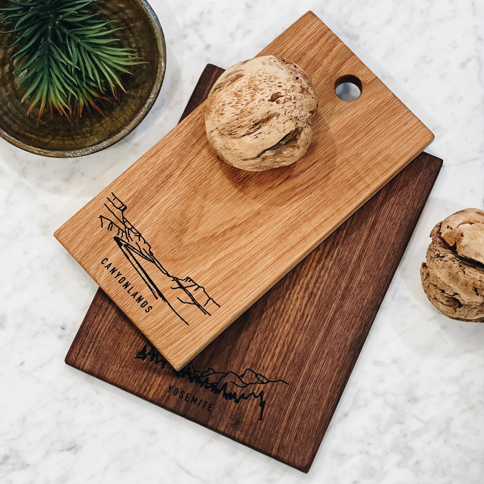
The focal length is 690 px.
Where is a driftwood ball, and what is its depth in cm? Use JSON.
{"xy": [261, 113], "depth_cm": 54.9}
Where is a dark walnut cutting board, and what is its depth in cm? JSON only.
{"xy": [275, 332], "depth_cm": 62.0}
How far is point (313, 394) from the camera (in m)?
0.615
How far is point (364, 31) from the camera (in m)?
0.667
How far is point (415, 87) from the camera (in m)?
0.662
